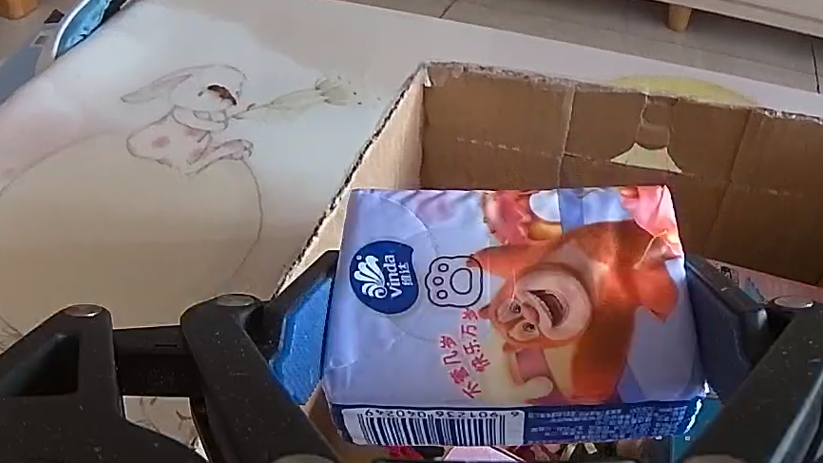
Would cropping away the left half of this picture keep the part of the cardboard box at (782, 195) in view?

yes

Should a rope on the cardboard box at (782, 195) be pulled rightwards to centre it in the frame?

no

